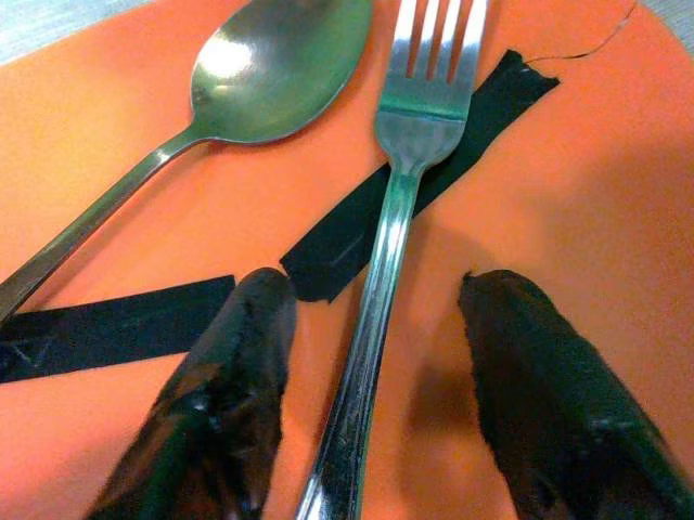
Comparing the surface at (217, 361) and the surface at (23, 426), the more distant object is the surface at (23, 426).
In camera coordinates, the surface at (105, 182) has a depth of 118 mm.
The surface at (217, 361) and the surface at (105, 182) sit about 77 mm from each other.
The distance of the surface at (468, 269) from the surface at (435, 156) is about 29 mm.
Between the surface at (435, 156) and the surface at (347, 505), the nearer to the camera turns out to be the surface at (347, 505).
